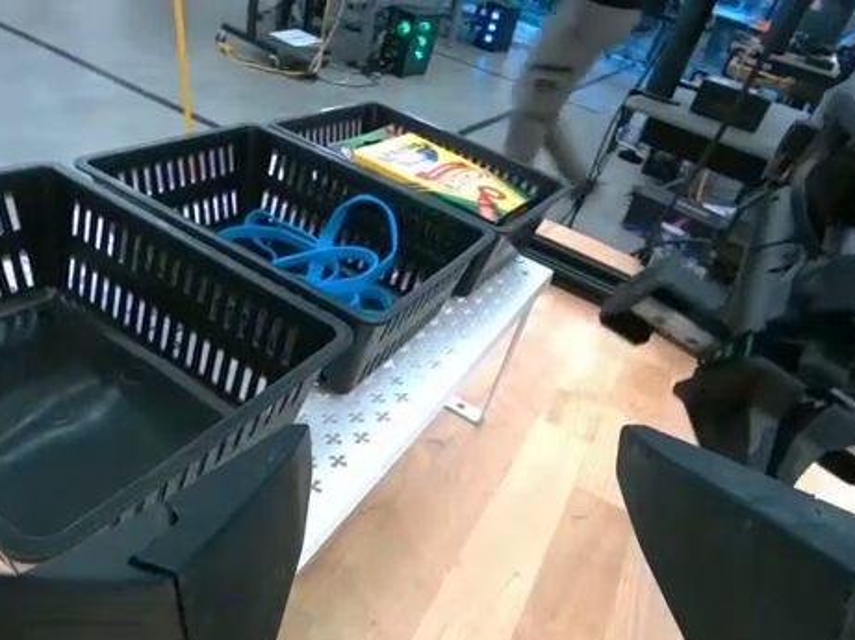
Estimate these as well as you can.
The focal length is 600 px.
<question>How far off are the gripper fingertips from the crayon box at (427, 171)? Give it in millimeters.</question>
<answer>271 millimeters</answer>
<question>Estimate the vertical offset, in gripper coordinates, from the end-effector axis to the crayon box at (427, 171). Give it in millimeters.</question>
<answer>up by 28 millimeters</answer>
